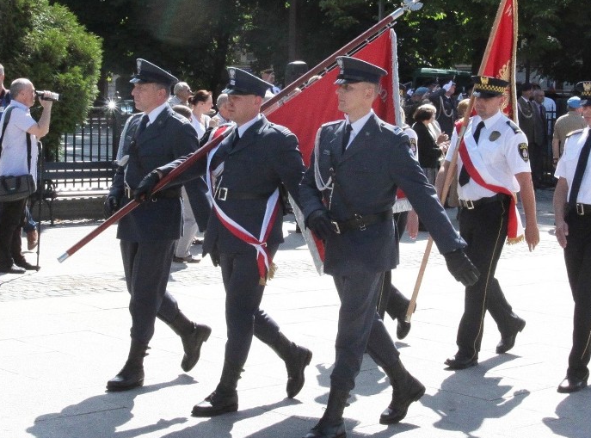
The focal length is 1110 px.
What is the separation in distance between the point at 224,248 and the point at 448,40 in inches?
806

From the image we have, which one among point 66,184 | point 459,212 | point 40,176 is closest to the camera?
point 459,212

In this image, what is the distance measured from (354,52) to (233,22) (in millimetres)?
30443

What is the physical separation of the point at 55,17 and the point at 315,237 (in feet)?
33.1

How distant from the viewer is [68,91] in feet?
47.6

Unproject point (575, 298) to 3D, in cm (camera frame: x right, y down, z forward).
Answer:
(165, 47, 655)

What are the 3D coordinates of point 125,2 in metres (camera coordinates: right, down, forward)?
(-5.52, -7.03, 36.09)

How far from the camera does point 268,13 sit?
1438 inches

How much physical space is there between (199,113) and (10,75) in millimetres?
3571

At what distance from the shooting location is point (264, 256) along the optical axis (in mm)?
5743

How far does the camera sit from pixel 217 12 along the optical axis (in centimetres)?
3679

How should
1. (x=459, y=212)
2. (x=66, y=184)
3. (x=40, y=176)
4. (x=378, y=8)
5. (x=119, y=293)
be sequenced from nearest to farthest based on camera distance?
(x=459, y=212)
(x=119, y=293)
(x=40, y=176)
(x=66, y=184)
(x=378, y=8)

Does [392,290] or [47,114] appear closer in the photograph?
[392,290]

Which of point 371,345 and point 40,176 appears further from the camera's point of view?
point 40,176

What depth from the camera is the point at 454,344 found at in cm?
767

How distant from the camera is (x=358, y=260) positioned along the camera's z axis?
5304mm

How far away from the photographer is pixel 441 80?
30617mm

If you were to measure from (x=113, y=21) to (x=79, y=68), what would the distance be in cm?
2305

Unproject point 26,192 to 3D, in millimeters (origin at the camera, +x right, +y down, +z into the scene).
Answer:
(-2493, -247, 10351)

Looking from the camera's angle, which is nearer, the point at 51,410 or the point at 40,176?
the point at 51,410

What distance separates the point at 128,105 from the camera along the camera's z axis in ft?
91.9

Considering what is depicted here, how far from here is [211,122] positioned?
12.6 metres

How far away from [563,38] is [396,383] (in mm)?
20994
